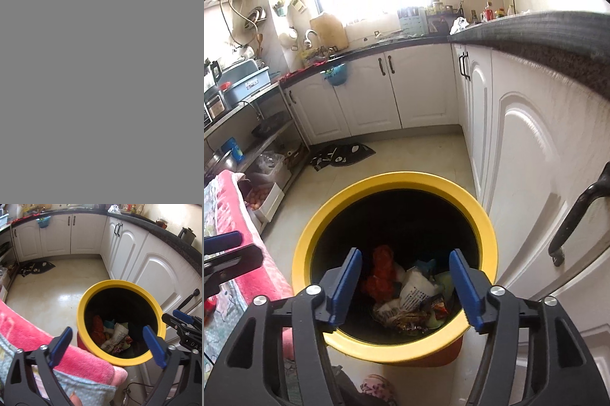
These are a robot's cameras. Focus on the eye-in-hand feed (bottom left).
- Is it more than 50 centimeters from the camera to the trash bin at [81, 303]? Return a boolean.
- False
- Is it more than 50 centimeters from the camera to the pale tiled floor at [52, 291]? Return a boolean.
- True
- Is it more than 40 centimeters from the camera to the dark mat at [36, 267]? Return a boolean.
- True
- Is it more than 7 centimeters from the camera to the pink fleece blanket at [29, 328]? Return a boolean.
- True
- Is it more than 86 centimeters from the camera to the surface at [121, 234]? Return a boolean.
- False
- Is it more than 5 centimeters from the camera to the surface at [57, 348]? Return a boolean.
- True
